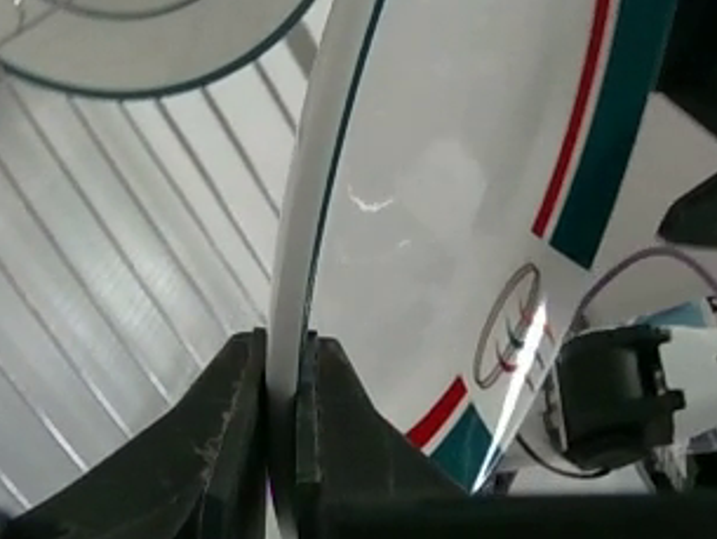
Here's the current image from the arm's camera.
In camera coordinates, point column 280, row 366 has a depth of one hundred twenty-three millimetres.
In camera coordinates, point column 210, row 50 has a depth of three hundred seventy-two millimetres.
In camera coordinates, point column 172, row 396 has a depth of four hundred forty-seven millimetres.
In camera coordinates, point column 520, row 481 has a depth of six hundred eighty-two millimetres.
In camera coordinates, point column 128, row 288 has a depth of four hundred thirty-nine millimetres.
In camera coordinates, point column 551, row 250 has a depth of two hundred sixty-four millimetres.
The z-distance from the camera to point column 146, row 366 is four hundred thirty-five millimetres.
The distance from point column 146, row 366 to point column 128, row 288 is thirty-eight millimetres.
